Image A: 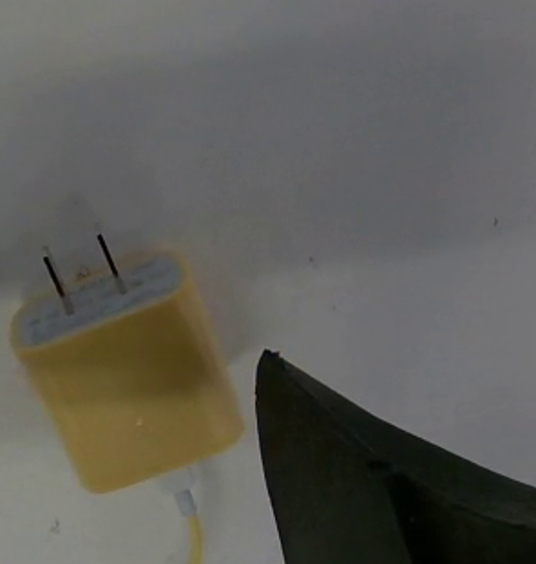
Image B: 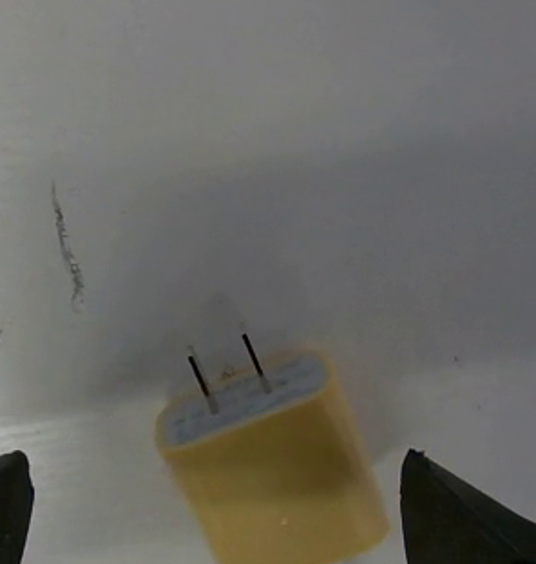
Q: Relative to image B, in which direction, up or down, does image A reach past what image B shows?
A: down
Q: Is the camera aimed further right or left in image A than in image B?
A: right
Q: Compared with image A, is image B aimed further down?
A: no
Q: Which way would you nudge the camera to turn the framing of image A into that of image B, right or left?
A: left
